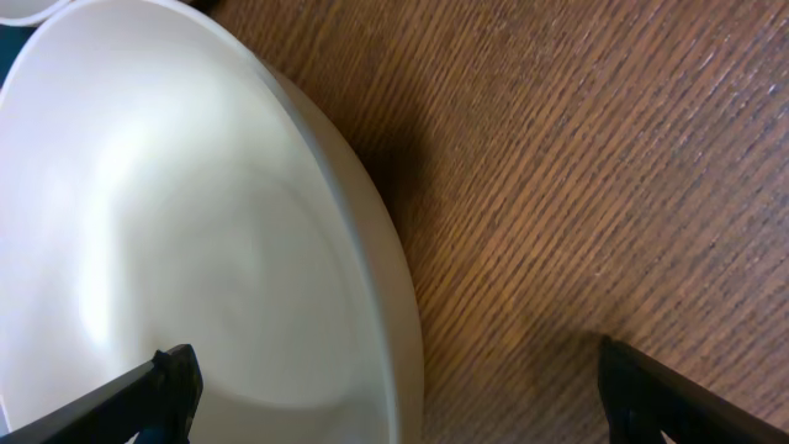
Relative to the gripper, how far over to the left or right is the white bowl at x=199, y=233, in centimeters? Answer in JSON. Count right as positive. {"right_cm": -8.2}
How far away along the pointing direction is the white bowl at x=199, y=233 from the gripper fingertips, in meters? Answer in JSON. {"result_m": 0.080}
